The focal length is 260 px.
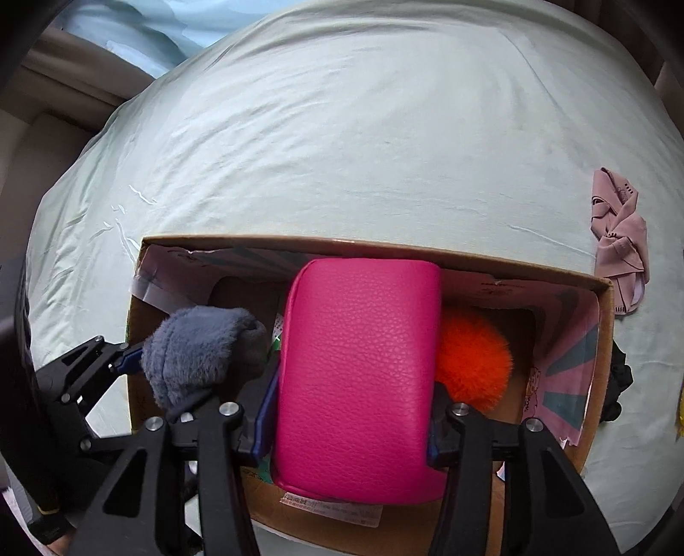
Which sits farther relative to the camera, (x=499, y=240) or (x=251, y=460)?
(x=499, y=240)

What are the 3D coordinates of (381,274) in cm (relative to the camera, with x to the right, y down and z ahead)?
(1.4, -0.6, 9.1)

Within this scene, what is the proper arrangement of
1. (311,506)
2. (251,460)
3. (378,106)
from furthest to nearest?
(378,106)
(311,506)
(251,460)

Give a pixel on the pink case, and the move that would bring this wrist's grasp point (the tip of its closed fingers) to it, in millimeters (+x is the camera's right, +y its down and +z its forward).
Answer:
(359, 377), offset (4, -10, -50)

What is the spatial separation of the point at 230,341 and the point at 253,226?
14.7cm

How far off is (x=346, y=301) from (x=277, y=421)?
4.8 centimetres

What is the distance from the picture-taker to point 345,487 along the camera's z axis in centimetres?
6.7

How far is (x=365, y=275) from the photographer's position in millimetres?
92

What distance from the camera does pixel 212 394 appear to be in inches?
4.73

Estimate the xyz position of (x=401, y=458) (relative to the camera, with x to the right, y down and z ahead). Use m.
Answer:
(0.018, 0.052, 0.067)

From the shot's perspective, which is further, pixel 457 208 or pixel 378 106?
pixel 378 106

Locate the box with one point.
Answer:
(603, 342)

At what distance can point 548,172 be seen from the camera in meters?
0.163

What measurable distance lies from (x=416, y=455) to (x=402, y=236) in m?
0.162

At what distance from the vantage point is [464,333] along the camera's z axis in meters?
0.125

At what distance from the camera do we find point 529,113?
6.69 inches

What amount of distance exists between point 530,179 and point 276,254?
0.216 m

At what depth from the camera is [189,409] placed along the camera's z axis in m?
0.112

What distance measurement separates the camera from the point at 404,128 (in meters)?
0.209
